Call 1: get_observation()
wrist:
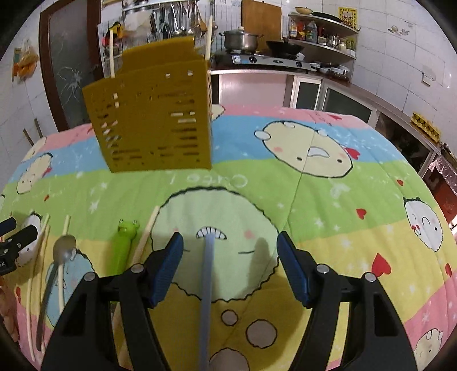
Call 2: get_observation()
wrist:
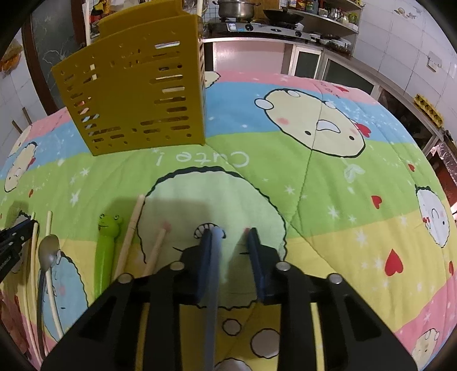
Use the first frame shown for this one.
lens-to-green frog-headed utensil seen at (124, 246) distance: 12.8cm.
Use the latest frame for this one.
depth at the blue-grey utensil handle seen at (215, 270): 10.5cm.
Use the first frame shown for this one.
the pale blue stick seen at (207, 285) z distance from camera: 11.6cm.
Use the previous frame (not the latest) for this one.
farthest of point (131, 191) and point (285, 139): Point (285, 139).
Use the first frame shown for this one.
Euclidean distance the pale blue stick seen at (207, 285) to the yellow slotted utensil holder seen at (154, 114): 17.1cm.
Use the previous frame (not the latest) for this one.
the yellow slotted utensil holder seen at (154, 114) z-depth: 16.5cm.
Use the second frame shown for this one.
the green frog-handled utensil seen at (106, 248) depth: 10.2cm.
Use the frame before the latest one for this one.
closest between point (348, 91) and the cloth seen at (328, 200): The cloth seen at (328, 200).
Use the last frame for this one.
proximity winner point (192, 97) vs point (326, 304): Point (326, 304).
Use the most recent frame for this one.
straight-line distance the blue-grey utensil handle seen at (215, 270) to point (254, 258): 3.3cm.
